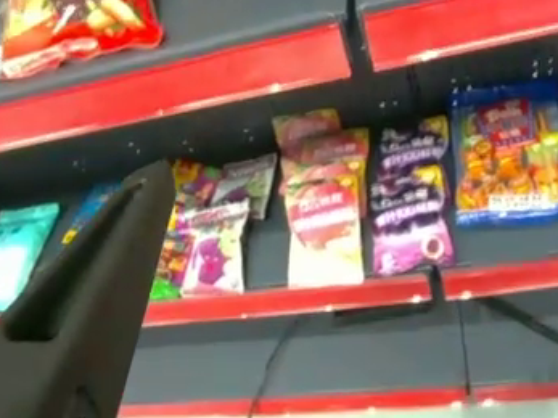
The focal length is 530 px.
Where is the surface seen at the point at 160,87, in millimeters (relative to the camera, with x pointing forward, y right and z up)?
(437, -94, 97)

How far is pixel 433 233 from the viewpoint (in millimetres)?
681

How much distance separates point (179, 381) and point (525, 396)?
2.316ft

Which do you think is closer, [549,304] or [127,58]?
[127,58]

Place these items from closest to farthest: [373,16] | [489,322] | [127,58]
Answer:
[373,16] < [127,58] < [489,322]

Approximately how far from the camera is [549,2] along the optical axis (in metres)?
0.326

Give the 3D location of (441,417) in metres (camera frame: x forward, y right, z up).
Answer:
(0.989, 0.314, -0.404)

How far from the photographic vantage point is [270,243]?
31.44 inches

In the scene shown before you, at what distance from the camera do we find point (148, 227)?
0.115m

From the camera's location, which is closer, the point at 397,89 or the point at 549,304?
the point at 397,89

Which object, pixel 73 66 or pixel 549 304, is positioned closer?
pixel 73 66

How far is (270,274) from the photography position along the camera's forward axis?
0.770 m

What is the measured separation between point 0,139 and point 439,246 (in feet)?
1.640

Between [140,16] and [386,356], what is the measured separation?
800 millimetres

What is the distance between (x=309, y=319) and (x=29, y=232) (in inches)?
21.68

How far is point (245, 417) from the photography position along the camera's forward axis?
1128 millimetres

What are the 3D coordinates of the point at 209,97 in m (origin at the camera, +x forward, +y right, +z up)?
(0.431, -0.054, 0.089)

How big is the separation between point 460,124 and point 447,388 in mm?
508

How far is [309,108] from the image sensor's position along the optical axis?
845mm

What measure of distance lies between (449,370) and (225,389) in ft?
1.505

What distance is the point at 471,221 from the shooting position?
0.663 metres

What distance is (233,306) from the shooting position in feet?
2.602

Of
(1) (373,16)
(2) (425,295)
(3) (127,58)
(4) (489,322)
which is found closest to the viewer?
(1) (373,16)
